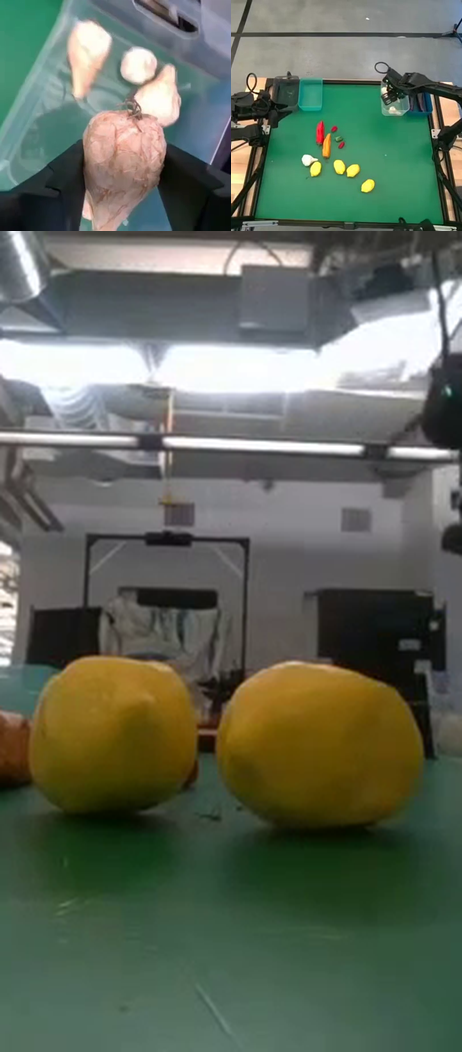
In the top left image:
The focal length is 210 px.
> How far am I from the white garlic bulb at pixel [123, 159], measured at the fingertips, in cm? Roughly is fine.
3
